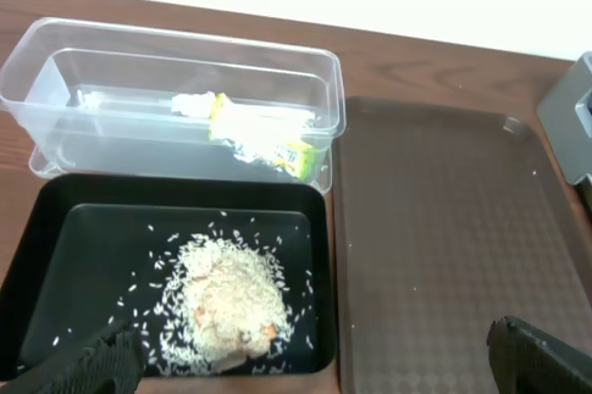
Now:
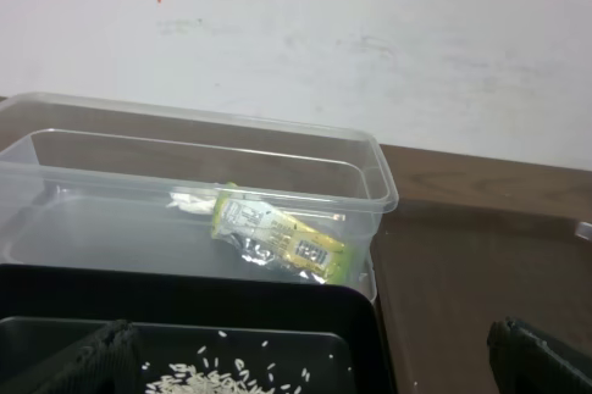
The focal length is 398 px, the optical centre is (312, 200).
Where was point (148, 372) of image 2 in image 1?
[178, 239]
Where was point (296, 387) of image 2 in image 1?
[272, 247]
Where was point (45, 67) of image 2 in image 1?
out of view
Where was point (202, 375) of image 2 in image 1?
[212, 240]
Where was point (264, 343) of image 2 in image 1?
[252, 219]
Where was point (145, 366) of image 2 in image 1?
[176, 235]
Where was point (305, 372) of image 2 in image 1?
[279, 238]
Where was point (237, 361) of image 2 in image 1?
[235, 231]
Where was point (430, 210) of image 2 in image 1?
[387, 107]
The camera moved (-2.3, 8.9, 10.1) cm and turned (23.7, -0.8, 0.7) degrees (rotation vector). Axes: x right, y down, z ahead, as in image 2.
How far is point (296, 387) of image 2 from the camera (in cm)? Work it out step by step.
In image 1: (272, 247)
Lens distortion: small
With the camera's turn undone = (272, 247) rotated by (-23.7, 0.8, -0.7) degrees = (274, 434)
Shift in y = 434 − 387 = 47 px
Pixels from centre = 434 − 200 = 234 px
Depth = (focal length × move down − pixels from centre × move ahead) / shift = (398 × 8.9 − 234 × 10.1) / 47 = (3542.2 − 2363.4) / 47 = 1178.8 / 47 = 25.1 cm
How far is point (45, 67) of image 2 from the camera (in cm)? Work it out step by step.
In image 1: out of view, so can't triangulate
Depth by eye ≈ 55.9 cm
